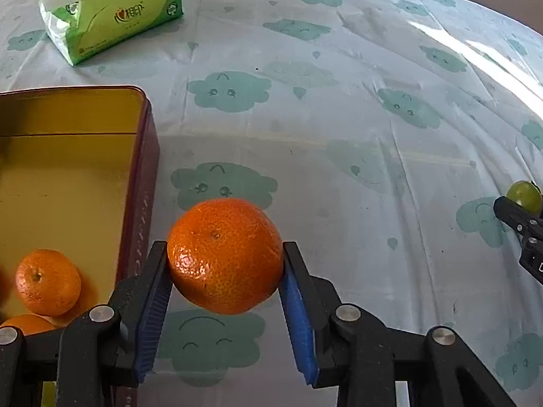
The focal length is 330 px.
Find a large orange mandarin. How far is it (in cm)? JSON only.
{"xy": [226, 255], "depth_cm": 9.6}
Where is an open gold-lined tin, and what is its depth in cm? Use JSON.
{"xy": [23, 144], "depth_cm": 23.0}
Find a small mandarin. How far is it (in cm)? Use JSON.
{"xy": [48, 282], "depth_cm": 14.6}
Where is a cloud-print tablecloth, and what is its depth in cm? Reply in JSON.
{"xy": [362, 101], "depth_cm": 26.7}
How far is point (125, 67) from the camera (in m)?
0.285
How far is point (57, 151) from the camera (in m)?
0.228
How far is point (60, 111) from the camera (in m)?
0.213
